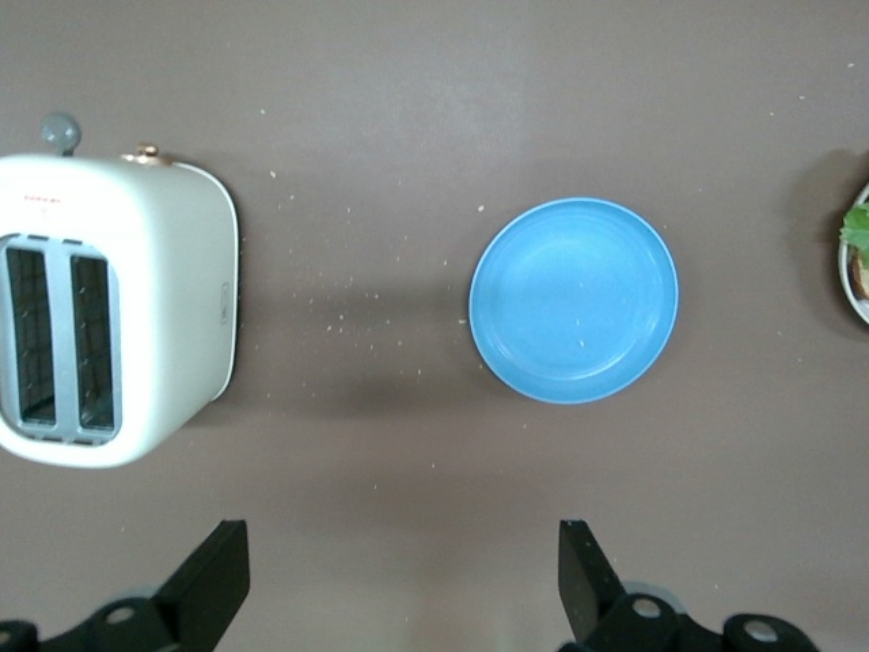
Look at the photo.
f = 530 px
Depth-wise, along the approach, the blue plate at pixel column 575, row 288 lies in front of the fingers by 35.6 centimeters.
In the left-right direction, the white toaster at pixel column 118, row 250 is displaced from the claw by 20.1 centimeters to the left.
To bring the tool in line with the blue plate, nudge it right.
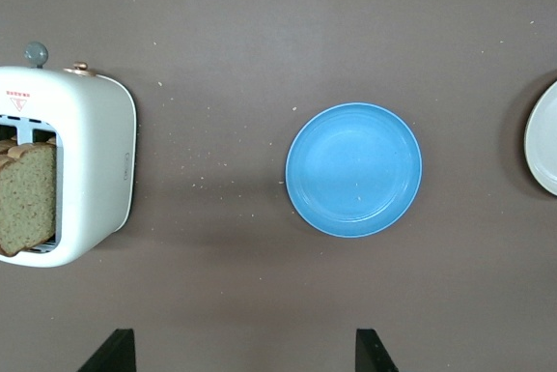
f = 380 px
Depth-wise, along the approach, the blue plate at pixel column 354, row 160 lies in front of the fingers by 40.3 centimeters.
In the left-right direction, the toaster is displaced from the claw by 19.4 centimeters to the left.
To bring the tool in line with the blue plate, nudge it right.
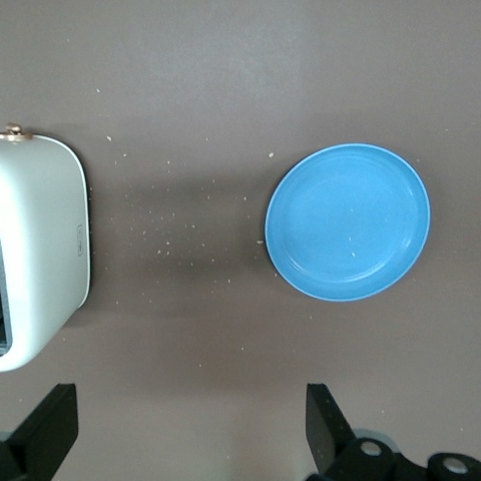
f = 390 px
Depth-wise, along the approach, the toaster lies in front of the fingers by 17.4 centimeters.
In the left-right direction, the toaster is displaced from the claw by 17.1 centimeters to the left.
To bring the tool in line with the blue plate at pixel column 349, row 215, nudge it right.
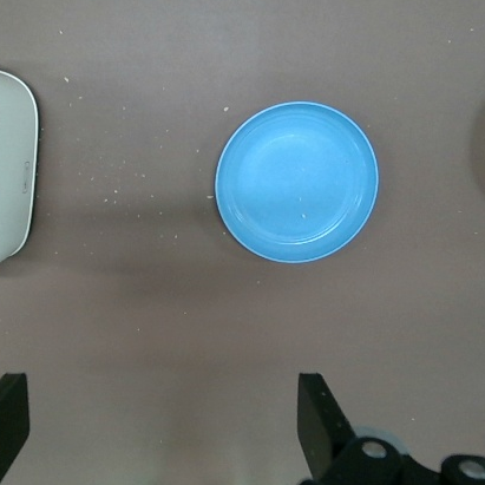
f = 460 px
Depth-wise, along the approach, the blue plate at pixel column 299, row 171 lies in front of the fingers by 41.5 centimeters.
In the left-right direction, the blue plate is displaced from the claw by 14.1 centimeters to the right.
